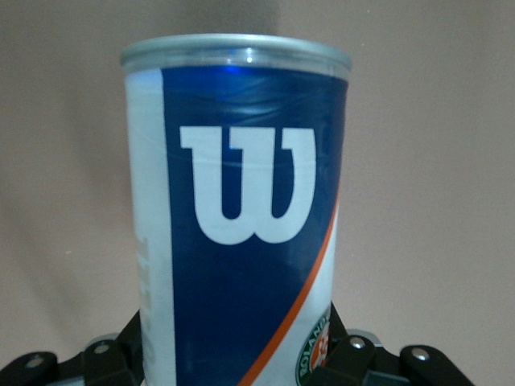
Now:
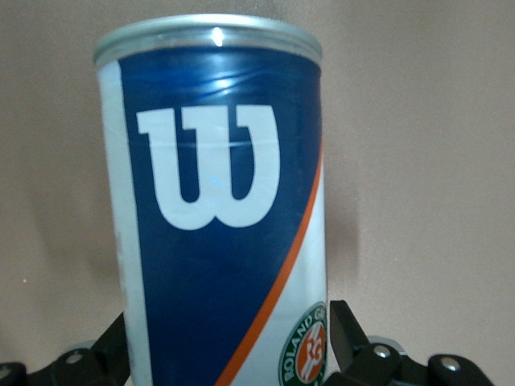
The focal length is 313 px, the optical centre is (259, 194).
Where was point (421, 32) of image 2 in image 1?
[380, 85]
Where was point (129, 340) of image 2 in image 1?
on the gripper
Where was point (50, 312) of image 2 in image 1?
[86, 277]
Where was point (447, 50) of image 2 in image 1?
[399, 99]
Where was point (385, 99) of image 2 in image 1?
[352, 132]
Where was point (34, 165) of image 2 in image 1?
[84, 164]
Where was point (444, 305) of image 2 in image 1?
[388, 292]
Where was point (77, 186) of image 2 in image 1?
[115, 182]
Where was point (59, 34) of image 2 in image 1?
[112, 68]
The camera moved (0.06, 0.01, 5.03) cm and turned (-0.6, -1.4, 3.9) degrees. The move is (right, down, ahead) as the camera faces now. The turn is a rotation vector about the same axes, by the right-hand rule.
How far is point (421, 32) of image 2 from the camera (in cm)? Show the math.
In image 1: (380, 85)
Lens distortion: small
Corrected for the turn = (380, 85) rotated by (0.6, 1.4, -3.9) degrees = (381, 72)
Shift in x = 381 - 421 = -40 px
Pixels from centre = 381 - 259 = 122 px
Depth = (focal length · move right - pixels from centre · move ahead) / shift = (313 · 0.06 - 122 · 5.03) / (-40) = (18.78 - 613.66) / (-40) = -594.88 / (-40) = 14.9 cm
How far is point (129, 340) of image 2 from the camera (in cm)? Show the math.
In image 1: it moves with the camera, so can't triangulate
Estimated depth ≈ 10.7 cm
